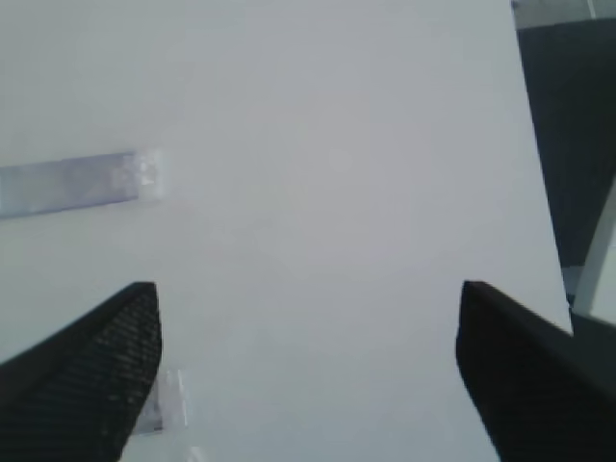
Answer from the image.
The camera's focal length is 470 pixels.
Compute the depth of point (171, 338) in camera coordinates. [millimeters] 308 mm
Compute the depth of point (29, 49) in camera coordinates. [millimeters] 317 mm
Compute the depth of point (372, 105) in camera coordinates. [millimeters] 340 mm
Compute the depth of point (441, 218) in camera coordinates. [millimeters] 337 mm
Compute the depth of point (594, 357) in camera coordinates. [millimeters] 82 mm
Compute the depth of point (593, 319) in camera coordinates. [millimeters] 420 mm
